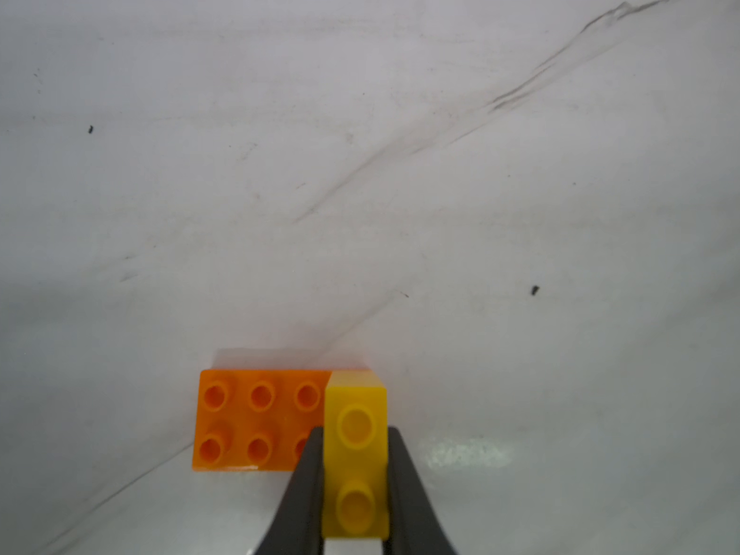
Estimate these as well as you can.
> In the real world, how wide is the yellow brick at x=356, y=466? In m, please.
0.016
> Is it the orange brick at x=254, y=421 or the marble table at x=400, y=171 that's farther from the camera?
marble table
> camera to the yellow brick at x=356, y=466 distance pls
In m, please.
0.078
